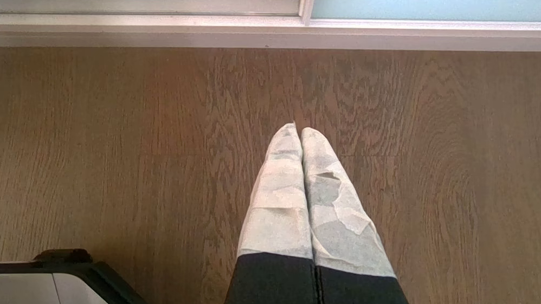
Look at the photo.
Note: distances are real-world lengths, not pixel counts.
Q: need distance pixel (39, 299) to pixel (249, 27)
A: 52.2 centimeters
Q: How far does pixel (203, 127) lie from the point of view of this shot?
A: 68.0 centimeters
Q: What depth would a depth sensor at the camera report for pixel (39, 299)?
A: 38.4 centimeters
